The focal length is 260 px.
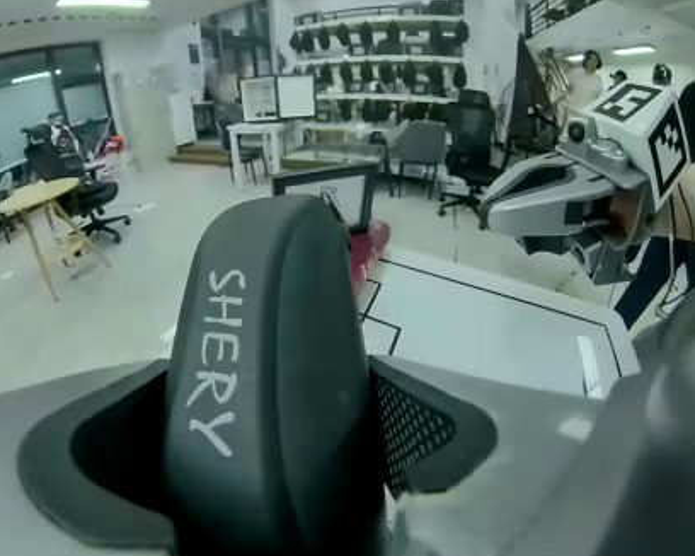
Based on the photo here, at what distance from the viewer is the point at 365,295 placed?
1.210 feet

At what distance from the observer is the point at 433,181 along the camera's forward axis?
2738mm

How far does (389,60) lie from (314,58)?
86.4 cm

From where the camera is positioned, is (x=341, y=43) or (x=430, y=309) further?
(x=341, y=43)

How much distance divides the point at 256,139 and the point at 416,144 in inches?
77.99

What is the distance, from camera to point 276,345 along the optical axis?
0.267ft

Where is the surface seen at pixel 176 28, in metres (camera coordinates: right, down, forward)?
(-3.027, -4.904, 2.802)

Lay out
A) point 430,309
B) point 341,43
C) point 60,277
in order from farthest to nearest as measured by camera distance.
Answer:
point 341,43, point 60,277, point 430,309

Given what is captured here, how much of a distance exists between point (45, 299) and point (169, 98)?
4.339 meters

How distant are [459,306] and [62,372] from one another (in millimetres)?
1674

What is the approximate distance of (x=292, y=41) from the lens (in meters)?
2.150

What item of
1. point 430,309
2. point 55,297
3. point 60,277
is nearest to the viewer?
point 430,309

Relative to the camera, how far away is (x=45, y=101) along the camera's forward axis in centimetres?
152.1

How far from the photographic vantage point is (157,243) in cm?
172.8

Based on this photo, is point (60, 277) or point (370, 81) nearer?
point (60, 277)

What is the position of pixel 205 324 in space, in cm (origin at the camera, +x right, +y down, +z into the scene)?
(-4.7, 1.8, 7.9)

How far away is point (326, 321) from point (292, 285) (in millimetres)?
18

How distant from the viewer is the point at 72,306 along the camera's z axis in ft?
3.502

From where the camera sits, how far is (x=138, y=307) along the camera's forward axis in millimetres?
1225

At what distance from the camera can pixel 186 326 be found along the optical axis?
3.15 inches

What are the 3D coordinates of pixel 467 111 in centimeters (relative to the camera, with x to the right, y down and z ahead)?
(121.4, -146.4, 213.1)

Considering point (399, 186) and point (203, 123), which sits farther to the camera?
point (203, 123)

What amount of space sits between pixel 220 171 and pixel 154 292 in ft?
8.268
